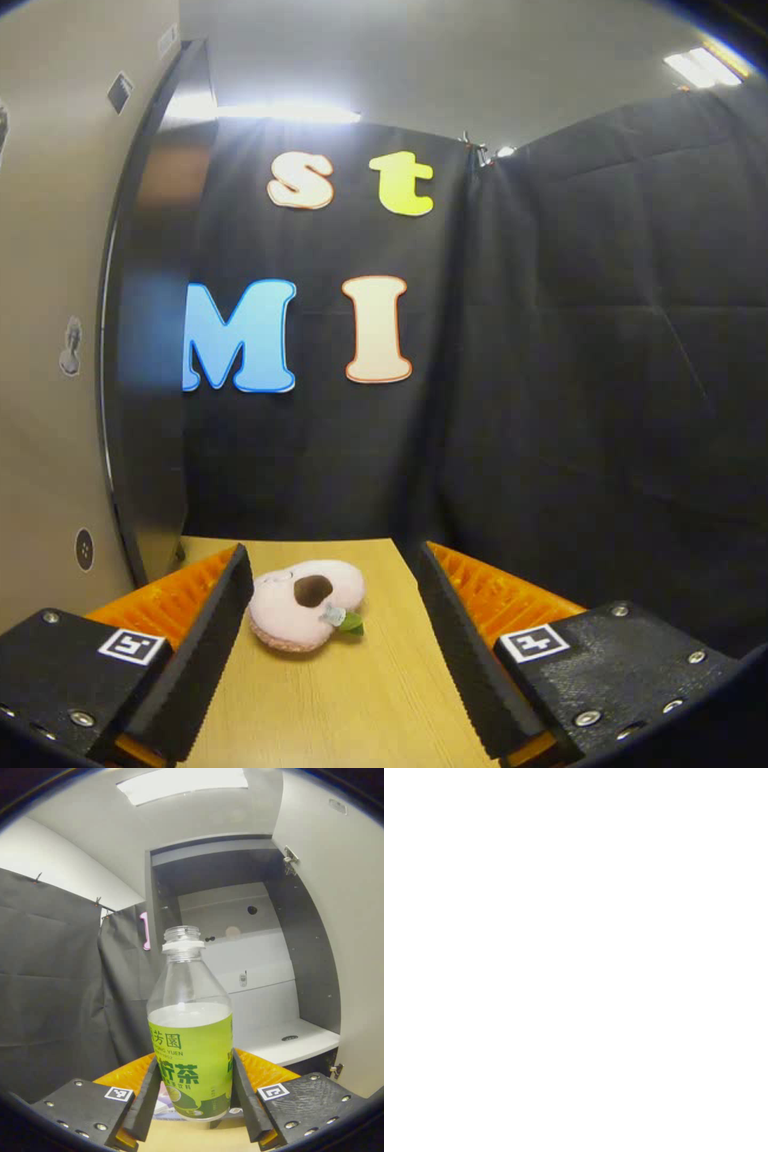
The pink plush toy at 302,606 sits forty centimetres from the camera.
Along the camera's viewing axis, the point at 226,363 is eighty-seven centimetres out.
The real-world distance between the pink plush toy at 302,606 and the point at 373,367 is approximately seventy centimetres.
